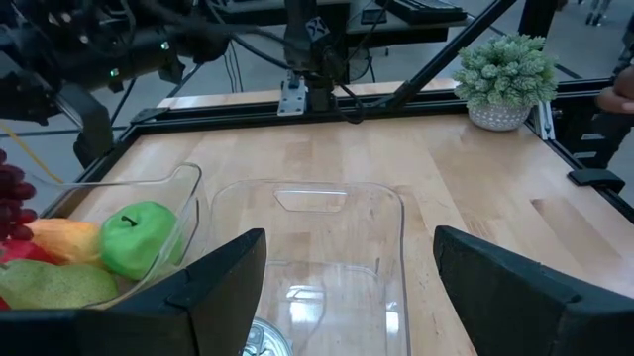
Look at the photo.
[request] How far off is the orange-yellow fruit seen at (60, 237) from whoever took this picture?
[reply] around 33.5 cm
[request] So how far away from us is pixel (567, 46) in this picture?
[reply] around 282.7 cm
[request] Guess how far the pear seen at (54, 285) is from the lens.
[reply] around 27.0 cm
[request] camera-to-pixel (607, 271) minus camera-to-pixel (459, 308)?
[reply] around 22.7 cm
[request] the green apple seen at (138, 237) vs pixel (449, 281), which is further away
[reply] the green apple seen at (138, 237)
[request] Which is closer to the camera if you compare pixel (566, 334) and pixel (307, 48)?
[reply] pixel (566, 334)
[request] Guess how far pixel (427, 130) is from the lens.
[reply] around 56.2 cm
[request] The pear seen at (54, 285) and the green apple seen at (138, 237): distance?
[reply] around 7.1 cm
